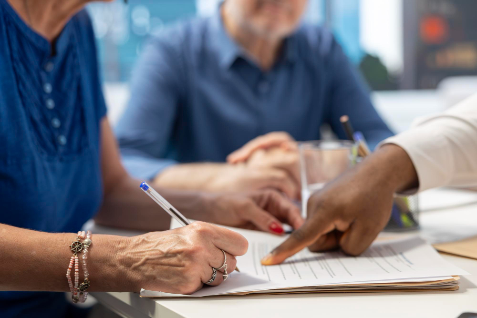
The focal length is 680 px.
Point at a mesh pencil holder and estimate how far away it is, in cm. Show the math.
Location: (404, 214)
Edge pixels: (395, 231), (413, 195)
Size in the image = √((413 - 395)² + (231 - 195)²) = 40 px
Real size ≈ 4.5 cm
Depth = focal length · real size / size in the image = 680 · 4.5 / 40 = 76.5 cm
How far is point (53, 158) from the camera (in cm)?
74.1
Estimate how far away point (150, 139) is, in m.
1.144
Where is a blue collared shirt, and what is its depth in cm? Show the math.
Location: (236, 95)
Edge pixels: (125, 110), (362, 82)
Size in the image = √((362 - 125)² + (110 - 82)²) = 239 px
Real size ≈ 43.7 cm
Depth = focal length · real size / size in the image = 680 · 43.7 / 239 = 124.3 cm
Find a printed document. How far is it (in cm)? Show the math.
Location: (332, 267)
Edge pixels: (141, 291), (465, 272)
Size in the image = √((465 - 141)² + (291 - 272)²) = 325 px
Real size ≈ 28.9 cm
Depth = focal length · real size / size in the image = 680 · 28.9 / 325 = 60.5 cm
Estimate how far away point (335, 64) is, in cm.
129.7
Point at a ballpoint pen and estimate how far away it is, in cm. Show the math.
Location: (167, 206)
Edge pixels: (141, 184), (239, 271)
Size in the image = √((239 - 141)² + (271 - 184)²) = 131 px
Real size ≈ 11.5 cm
Depth = focal length · real size / size in the image = 680 · 11.5 / 131 = 59.7 cm
